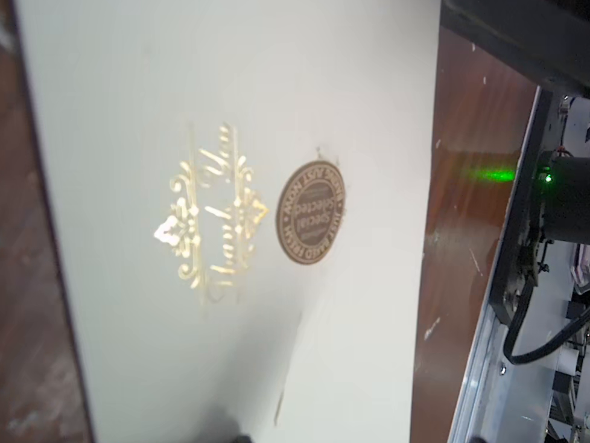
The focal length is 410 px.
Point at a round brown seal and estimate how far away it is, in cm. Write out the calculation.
Location: (310, 212)
Opposite edges: (291, 260), (328, 161)
Apparent size = √((328 - 291)² + (260 - 161)²) = 106 px
Actual size ≈ 2.6 cm
Depth = focal length · actual size / apparent size = 410 · 2.6 / 106 = 10.1 cm
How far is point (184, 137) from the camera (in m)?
0.073
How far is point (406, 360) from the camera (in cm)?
17.2
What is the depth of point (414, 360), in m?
0.179
